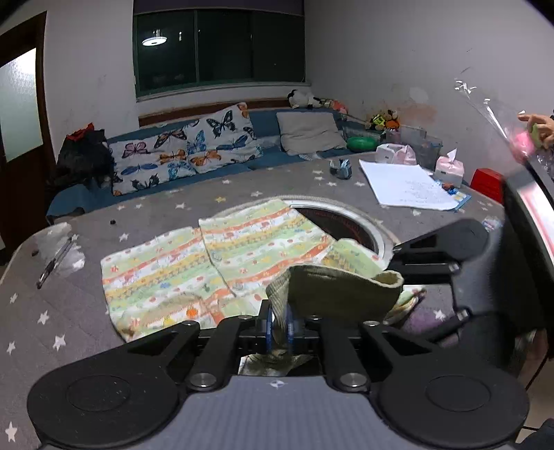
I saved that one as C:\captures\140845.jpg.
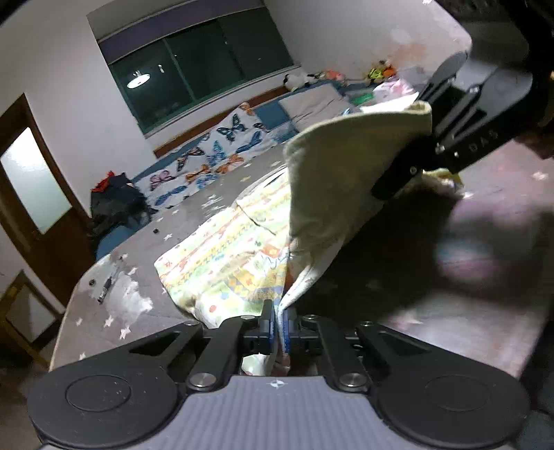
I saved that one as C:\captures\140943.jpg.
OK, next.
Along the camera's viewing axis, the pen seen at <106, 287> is 38.5 centimetres out.
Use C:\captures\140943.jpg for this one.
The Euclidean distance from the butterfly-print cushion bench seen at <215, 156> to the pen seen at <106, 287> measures 163.5 centimetres.
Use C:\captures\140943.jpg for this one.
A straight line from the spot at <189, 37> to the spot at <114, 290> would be 298.3 centimetres long.
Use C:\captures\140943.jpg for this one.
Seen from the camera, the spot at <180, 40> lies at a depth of 200.3 centimetres.
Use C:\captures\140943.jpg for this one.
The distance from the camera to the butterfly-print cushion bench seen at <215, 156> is 183.1 centimetres.
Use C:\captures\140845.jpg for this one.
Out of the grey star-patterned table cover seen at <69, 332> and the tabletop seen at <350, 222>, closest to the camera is the grey star-patterned table cover.
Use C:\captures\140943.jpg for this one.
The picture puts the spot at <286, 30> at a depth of 229.4 centimetres.
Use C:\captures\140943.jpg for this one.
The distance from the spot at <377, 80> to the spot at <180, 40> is 210.5 centimetres.
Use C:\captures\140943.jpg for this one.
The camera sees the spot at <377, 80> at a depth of 179.7 centimetres.
